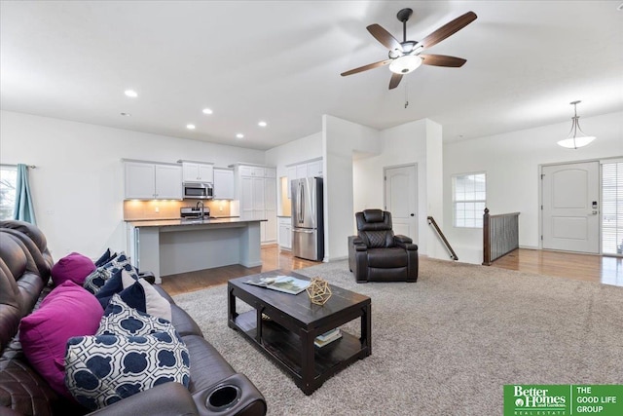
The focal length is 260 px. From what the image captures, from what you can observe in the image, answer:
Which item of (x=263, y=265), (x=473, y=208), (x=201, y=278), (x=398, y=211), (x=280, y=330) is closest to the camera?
(x=280, y=330)

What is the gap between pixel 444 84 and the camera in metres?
3.91

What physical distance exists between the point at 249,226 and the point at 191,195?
8.75ft

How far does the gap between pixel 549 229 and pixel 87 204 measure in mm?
10269

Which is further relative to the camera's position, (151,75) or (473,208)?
(473,208)

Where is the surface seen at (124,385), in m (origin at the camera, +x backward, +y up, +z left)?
(-0.85, -0.58, 0.61)

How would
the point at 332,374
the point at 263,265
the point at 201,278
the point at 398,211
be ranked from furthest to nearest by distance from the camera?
the point at 398,211 > the point at 263,265 > the point at 201,278 > the point at 332,374

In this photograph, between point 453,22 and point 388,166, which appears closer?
point 453,22

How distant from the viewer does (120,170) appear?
5.79 metres

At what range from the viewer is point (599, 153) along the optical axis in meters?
5.44

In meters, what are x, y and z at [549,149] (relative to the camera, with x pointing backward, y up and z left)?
(-6.03, 1.35, -5.49)

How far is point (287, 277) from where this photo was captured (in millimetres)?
2574

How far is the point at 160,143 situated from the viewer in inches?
249

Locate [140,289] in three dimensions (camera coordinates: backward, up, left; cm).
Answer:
(-132, -41, 86)

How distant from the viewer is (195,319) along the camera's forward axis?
2.68 metres

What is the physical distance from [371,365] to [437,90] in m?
4.03

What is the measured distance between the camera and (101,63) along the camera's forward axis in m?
3.19

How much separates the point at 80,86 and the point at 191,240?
108 inches

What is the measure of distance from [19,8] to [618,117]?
9.13m

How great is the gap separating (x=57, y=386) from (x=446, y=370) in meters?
2.09

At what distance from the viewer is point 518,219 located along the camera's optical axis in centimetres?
650

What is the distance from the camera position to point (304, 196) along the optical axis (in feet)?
18.6

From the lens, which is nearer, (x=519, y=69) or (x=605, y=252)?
(x=519, y=69)
